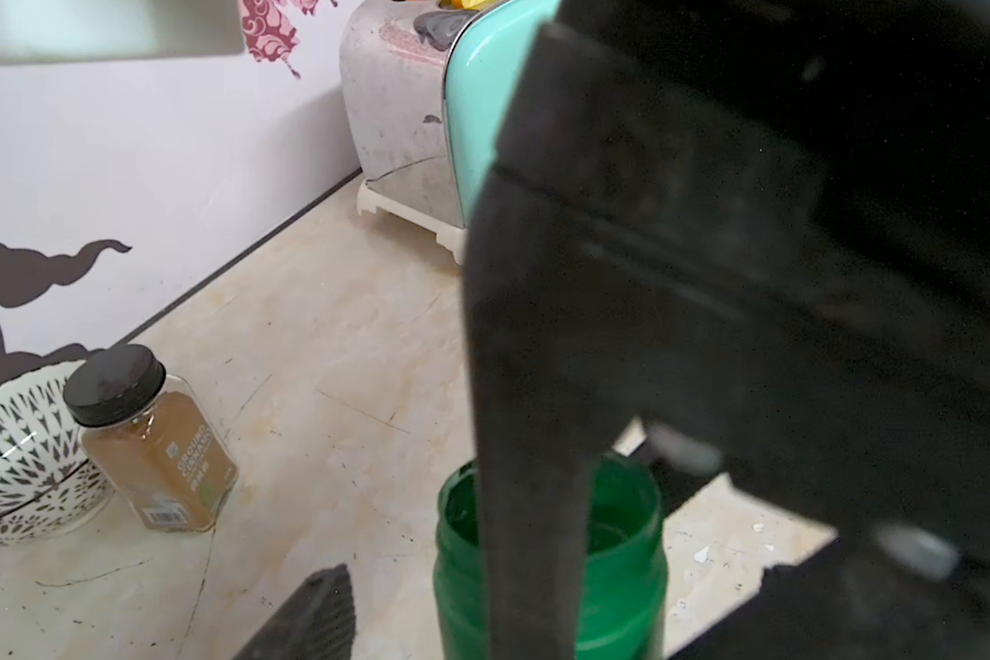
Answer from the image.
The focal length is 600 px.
Input: left or right to line up w/ the spice bottle?
[a] right [b] left
Output: [b] left
Input: left or right to line up w/ the lid?
[a] right [b] left
Output: [b] left
Input: how far forward along the tool axis is the lid relative to the finger tips
[a] 18.4 centimetres [b] 33.3 centimetres
Output: [a] 18.4 centimetres
